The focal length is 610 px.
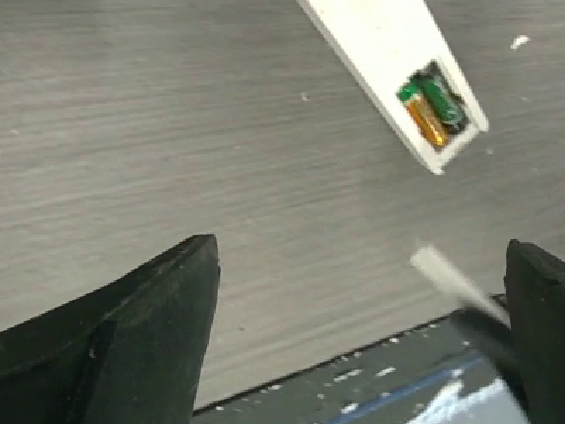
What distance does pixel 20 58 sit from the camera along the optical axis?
0.621 feet

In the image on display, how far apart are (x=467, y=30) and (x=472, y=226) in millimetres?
132

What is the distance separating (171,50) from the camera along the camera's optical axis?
0.207 m

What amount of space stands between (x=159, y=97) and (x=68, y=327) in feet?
0.442

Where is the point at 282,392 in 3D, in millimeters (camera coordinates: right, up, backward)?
(1, -103, -358)

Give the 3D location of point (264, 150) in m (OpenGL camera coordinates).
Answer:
(-0.007, 0.025, -0.249)

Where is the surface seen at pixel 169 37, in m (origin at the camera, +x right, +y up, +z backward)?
(-0.036, 0.058, -0.204)

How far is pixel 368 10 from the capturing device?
0.671ft

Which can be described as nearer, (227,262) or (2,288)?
(2,288)

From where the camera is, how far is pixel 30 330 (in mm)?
95

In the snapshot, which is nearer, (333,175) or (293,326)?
(333,175)

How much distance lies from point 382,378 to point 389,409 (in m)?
0.038

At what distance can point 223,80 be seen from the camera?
222 millimetres

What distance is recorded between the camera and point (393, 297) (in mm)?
356

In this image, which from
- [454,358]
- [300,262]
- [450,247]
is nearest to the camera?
[300,262]

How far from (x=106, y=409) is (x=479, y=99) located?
0.245 m

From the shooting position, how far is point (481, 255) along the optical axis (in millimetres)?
375

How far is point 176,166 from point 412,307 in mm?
196

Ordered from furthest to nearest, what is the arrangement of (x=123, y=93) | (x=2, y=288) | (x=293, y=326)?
(x=293, y=326)
(x=2, y=288)
(x=123, y=93)

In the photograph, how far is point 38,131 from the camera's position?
0.205 m

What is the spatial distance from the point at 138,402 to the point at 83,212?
5.46 inches

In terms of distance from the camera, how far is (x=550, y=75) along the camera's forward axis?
30.2 centimetres

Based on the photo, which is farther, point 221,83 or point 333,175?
point 333,175
